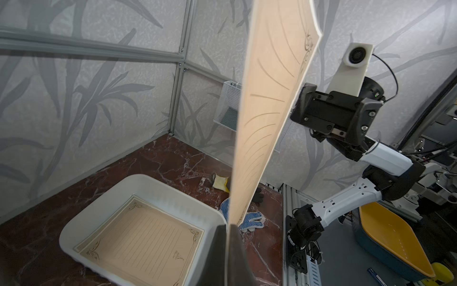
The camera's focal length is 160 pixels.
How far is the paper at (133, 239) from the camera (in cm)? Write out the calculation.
Physical span: about 26.2 cm
Edge pixels: (103, 224), (189, 267)
Span in pixels = sqrt((189 - 103)^2 + (267 - 224)^2) = 96 px
Distance from the camera = focal length * physical span / span in pixels = 160 * 26.2 / 96 = 43.7 cm
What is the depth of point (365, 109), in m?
0.21
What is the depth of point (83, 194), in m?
0.49
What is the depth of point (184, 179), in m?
0.68
